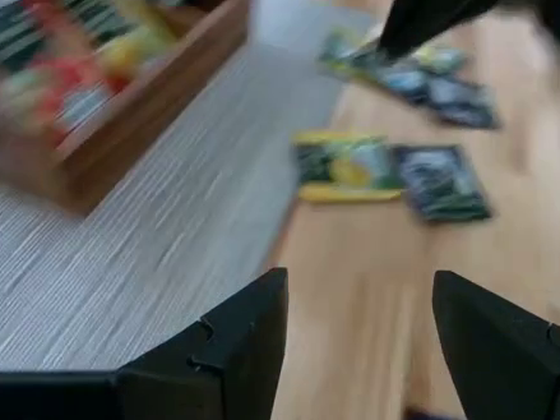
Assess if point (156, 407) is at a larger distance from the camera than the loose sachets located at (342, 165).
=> No
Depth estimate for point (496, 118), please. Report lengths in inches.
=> Point (496, 118) sits about 14.9 inches away.
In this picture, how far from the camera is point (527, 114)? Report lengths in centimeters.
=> Looks like 39.2 centimeters.
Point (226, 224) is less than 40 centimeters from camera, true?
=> Yes
